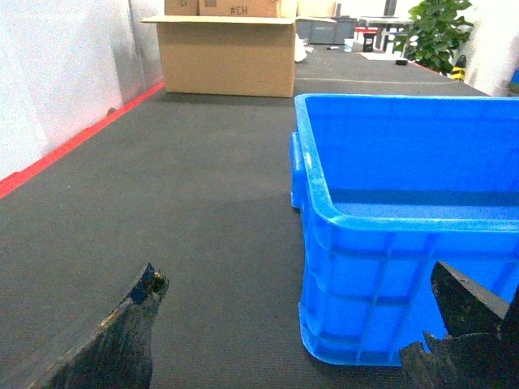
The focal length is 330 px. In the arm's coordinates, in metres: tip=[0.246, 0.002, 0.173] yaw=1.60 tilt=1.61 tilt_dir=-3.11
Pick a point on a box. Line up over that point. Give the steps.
Box: at (365, 275)
Where the gripper would land: below the picture
Gap right in the picture ≈ 0.064 m
Gap up in the picture ≈ 0.107 m
Picture right, in the arm's axes = (cos(yaw), sin(yaw)) = (cos(1.60), sin(1.60)) = (-0.029, 1.000)
Picture up, in the arm's axes = (-sin(yaw), cos(yaw)) = (-1.000, -0.029)
Move = gap right × picture right + gap up × picture up = 0.064 × (-0.029, 1.000) + 0.107 × (-1.000, -0.029) = (-0.109, 0.061) m
Goal = tip + move = (0.246, 0.002) + (-0.109, 0.061) = (0.137, 0.063) m
Length of the move = √((-0.109)² + 0.061²) = 0.125 m
Lined up before moving (within 0.02 m)? 0.125 ≥ 0.02, so no
